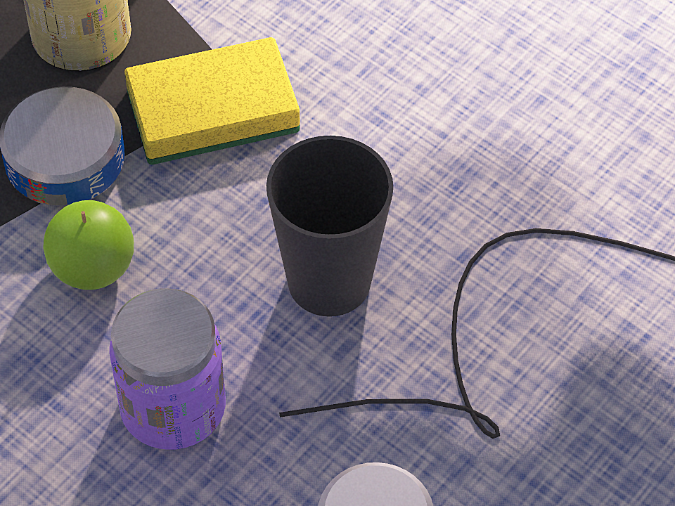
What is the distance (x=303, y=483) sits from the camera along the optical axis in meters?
1.21

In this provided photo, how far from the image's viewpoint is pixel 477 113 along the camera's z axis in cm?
137.4

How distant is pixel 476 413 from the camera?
123.2cm

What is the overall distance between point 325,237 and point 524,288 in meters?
0.18

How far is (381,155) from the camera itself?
1352mm

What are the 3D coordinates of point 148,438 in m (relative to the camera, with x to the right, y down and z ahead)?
(-0.121, 0.118, 1.205)

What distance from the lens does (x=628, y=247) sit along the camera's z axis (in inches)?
51.45

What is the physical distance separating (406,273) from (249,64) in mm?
198

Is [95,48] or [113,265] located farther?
[95,48]

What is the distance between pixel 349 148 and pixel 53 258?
21.1cm

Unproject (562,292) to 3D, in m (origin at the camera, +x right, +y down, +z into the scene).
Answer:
(0.153, 0.027, 1.288)

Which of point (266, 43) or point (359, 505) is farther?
point (266, 43)

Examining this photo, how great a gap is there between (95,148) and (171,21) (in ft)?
0.51

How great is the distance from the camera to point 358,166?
1232 millimetres

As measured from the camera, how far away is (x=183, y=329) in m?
1.16

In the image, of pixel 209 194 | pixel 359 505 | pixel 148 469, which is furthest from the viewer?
pixel 209 194

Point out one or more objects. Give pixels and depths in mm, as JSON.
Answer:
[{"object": "cup", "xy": [329, 204], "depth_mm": 1268}, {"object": "jar", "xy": [167, 368], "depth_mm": 1142}]

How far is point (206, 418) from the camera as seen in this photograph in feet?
3.93
